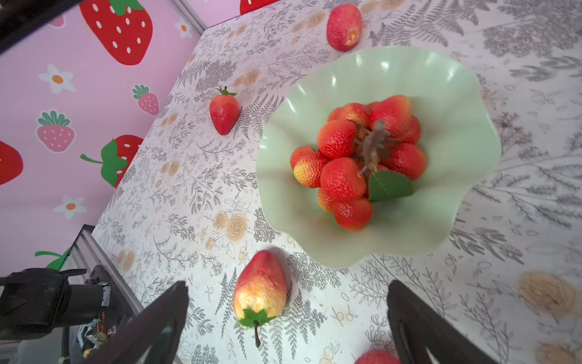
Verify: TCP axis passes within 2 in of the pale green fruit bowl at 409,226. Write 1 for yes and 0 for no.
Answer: 0
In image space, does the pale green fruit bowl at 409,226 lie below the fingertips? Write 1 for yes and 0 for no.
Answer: 0.
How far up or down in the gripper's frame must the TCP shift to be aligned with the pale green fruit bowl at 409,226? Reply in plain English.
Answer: In the gripper's frame, the vertical correction needed to align with the pale green fruit bowl at 409,226 is 2.8 cm down.
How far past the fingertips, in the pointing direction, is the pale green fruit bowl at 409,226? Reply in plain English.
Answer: Ignoring sideways offset, the pale green fruit bowl at 409,226 is ahead of the fingertips along the gripper's pointing direction by 7.6 cm.
